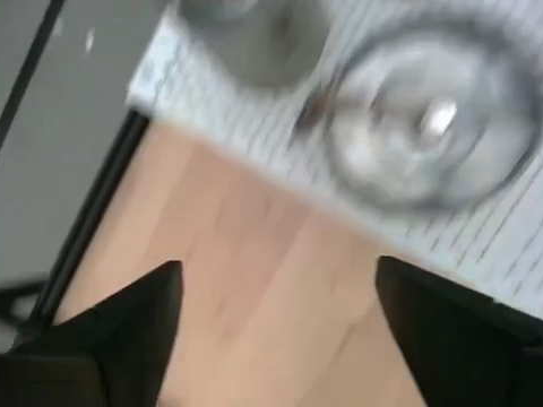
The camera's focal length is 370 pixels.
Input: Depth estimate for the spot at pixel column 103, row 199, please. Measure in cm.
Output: 40.1 centimeters.
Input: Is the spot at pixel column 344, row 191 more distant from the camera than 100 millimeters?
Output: Yes
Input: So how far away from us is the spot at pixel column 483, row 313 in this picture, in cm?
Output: The depth is 7.2 centimeters.
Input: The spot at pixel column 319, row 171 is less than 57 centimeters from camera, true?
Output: Yes
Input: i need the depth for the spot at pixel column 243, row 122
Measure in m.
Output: About 0.248 meters from the camera.
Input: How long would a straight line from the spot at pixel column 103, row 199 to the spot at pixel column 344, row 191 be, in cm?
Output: About 28.9 centimeters apart.
